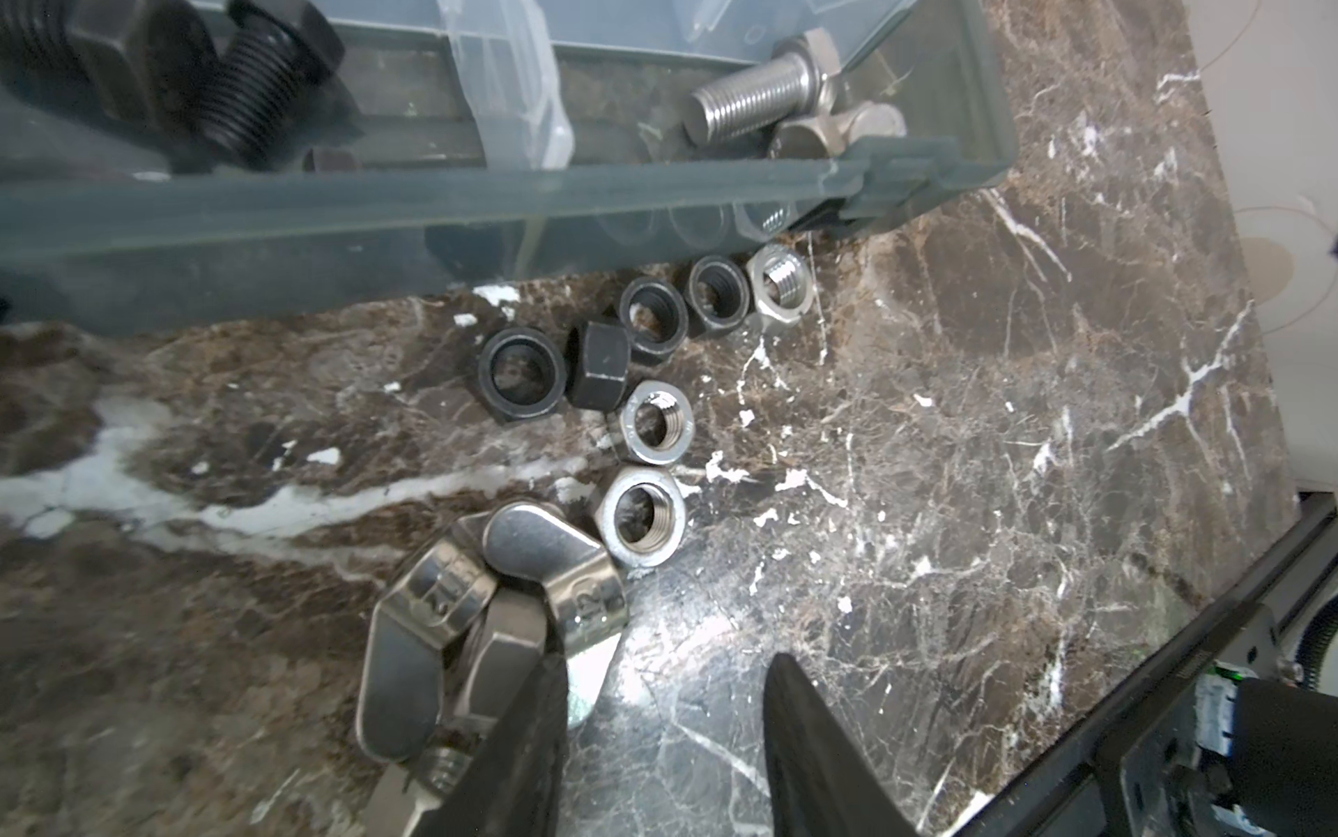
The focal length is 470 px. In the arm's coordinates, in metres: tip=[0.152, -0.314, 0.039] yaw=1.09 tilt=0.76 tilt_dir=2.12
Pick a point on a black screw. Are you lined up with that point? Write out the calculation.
Black screw: at (286, 50)
Where the gripper would land if it went straight down: (616, 654)
Gap right in the image ≈ -0.075 m
Gap up in the image ≈ 0.119 m
Image right, in the arm's axes = (cos(yaw), sin(yaw)) = (cos(1.09), sin(1.09)) = (0.462, 0.887)
Image up, in the arm's axes = (-sin(yaw), cos(yaw)) = (-0.887, 0.462)
Move = gap right * image right + gap up * image up = -0.075 * (0.462, 0.887) + 0.119 * (-0.887, 0.462) = (-0.140, -0.012) m
Goal = tip + move = (0.152, -0.314) + (-0.140, -0.012) = (0.012, -0.326) m
Distance to move = sqrt((-0.140)^2 + (-0.012)^2) = 0.141 m
Lined up (within 0.02 m)? 0.141 >= 0.02, so no
